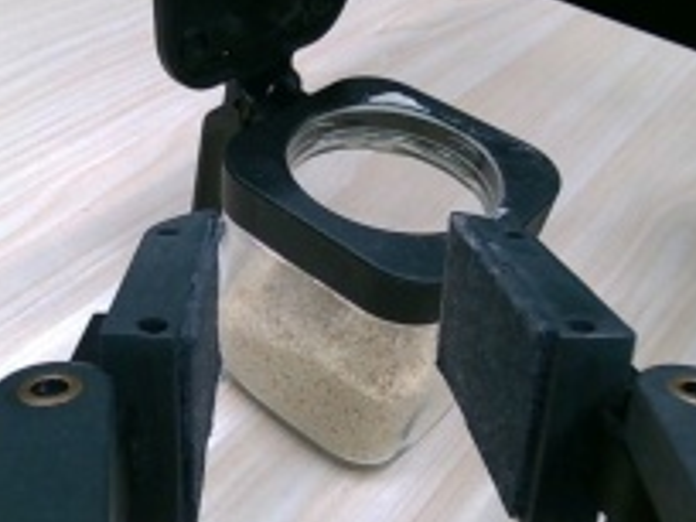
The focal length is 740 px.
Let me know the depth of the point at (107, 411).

Looks like 2.7 inches.

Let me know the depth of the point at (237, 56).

Looks like 7.9 inches.

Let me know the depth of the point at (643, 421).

Looks like 3.0 inches.

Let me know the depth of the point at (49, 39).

Looks like 15.1 inches.

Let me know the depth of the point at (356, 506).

Looks like 8.4 inches.

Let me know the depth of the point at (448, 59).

Looks like 16.9 inches.

